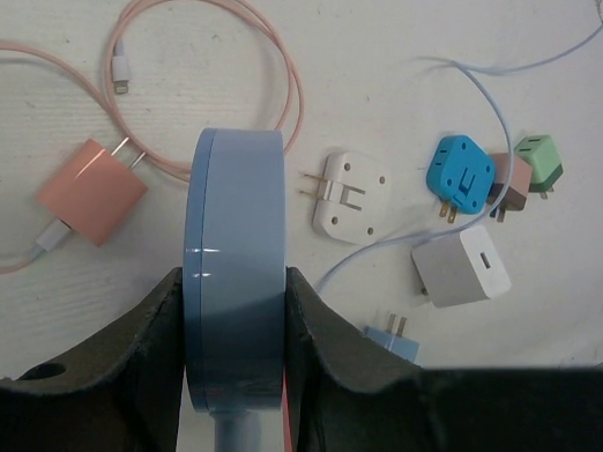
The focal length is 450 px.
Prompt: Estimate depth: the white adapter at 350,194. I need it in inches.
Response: 13.0 in

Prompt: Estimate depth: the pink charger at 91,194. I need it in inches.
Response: 9.1 in

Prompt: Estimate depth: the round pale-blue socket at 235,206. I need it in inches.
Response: 4.8 in

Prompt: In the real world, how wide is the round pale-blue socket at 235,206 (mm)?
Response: 26 mm

